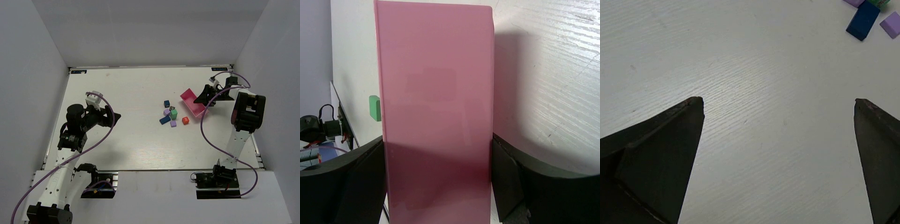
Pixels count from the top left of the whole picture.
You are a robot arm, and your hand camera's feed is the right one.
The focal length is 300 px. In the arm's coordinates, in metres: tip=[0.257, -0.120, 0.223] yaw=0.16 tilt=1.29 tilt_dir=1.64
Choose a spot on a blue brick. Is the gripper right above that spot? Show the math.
Blue brick: pixel (862, 21)
Spot straight below the gripper: (729, 155)
Error right in the image ≈ 0.176 m
Error up in the image ≈ 0.195 m
Image right, in the arm's axes = (cos(yaw), sin(yaw)) = (cos(0.16), sin(0.16)) = (0.987, 0.159)
Image up, in the arm's axes = (-sin(yaw), cos(yaw)) = (-0.159, 0.987)
Move = error right × image right + error up × image up = 0.176 × (0.987, 0.159) + 0.195 × (-0.159, 0.987) = (0.143, 0.220) m
New position = tip + move = (0.257, -0.120) + (0.143, 0.220) = (0.400, 0.100) m
Distance to move = √(0.143² + 0.220²) = 0.262 m
Lined up (within 0.02 m)? 0.262 ≥ 0.02, so no
